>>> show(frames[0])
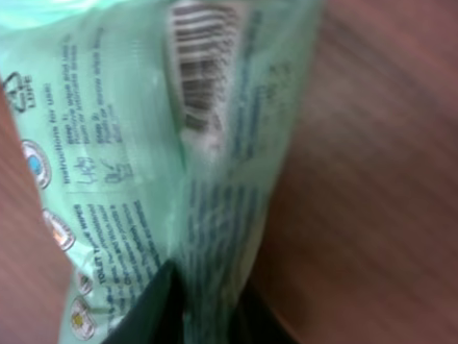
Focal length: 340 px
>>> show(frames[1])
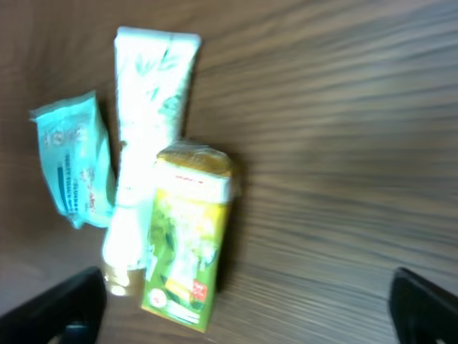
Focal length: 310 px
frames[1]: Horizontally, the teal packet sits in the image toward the left.
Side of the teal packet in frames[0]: left.
